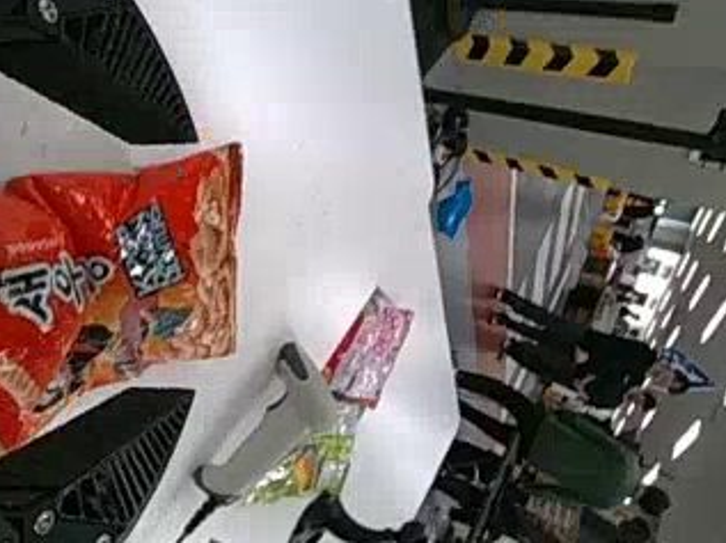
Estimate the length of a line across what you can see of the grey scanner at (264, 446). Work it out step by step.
True span ~ 14.3 cm
Edges: (226, 501), (317, 372)
Apparent span = sqrt((317 - 226)**2 + (501 - 372)**2) = 158 px
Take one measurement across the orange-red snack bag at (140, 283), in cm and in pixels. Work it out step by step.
True span ~ 11.6 cm
Edges: (124, 175), (152, 363)
Apparent span = sqrt((152 - 124)**2 + (363 - 175)**2) = 190 px
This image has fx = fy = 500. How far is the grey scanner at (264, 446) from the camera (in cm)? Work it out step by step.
Distance from the camera = focal length * true span / apparent span = 500 * 14.3 / 158 = 45.3 cm
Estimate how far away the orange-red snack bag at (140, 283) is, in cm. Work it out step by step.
Distance from the camera = focal length * true span / apparent span = 500 * 11.6 / 190 = 30.5 cm
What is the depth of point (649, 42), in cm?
207.9
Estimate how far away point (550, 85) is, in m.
2.27
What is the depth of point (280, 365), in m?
0.52
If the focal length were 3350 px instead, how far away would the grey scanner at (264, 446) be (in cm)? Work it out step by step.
Distance from the camera = focal length * true span / apparent span = 3350 * 14.3 / 158 = 303.2 cm
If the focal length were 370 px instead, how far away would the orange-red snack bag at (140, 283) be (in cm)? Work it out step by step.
Distance from the camera = focal length * true span / apparent span = 370 * 11.6 / 190 = 22.6 cm
